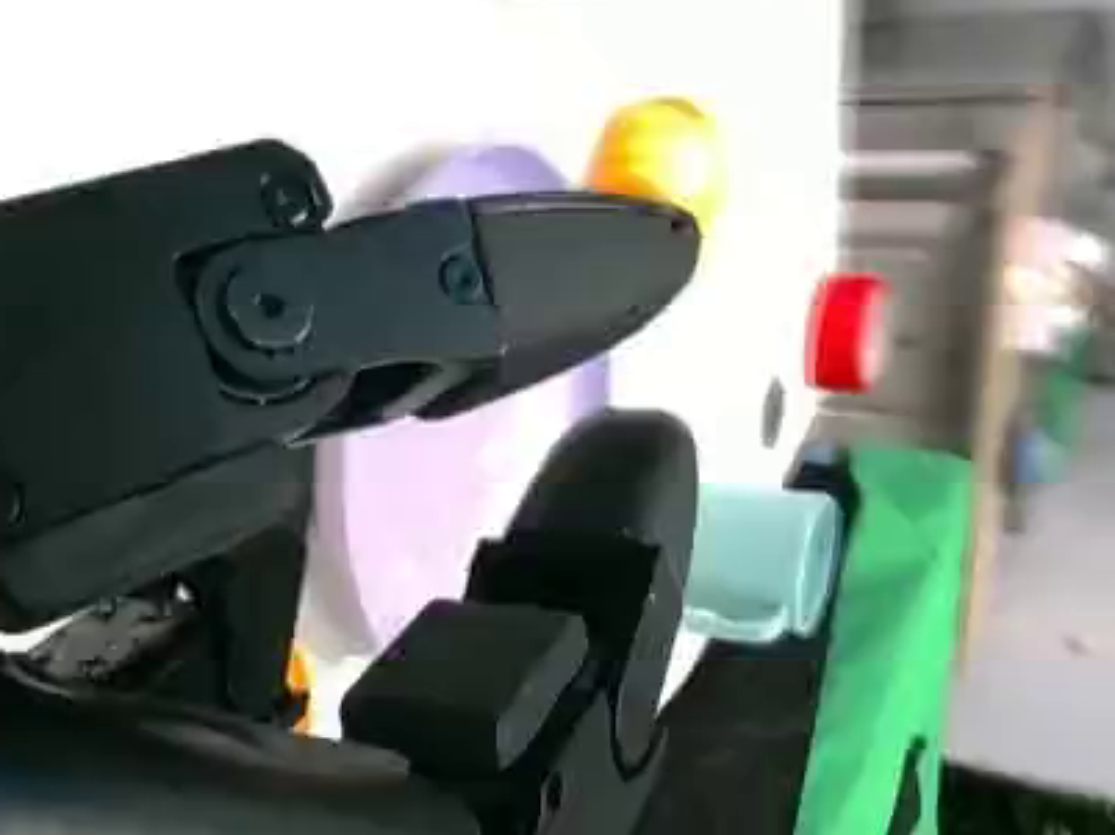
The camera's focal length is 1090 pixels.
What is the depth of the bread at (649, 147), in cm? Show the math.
Physical span ≈ 5.7 cm
Edge pixels: (604, 128), (724, 179)
Span in pixels = √((724 − 604)² + (179 − 128)²) = 130 px
Depth = focal length × physical span ÷ span in pixels = 1090 × 5.7 ÷ 130 = 47.8 cm
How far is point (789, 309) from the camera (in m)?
0.801
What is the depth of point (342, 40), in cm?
31.3
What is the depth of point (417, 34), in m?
0.343
